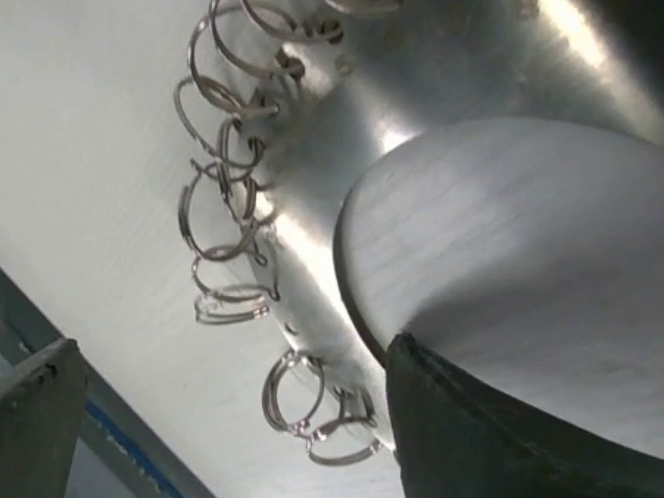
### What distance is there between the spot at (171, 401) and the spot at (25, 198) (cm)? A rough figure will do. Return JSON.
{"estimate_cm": 10}

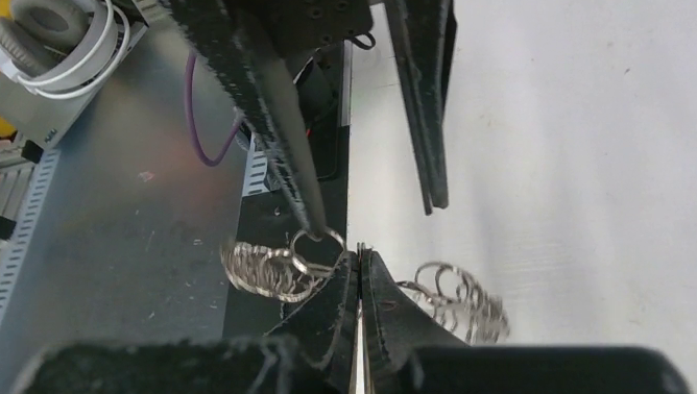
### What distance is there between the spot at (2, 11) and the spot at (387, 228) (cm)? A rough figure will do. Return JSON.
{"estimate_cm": 243}

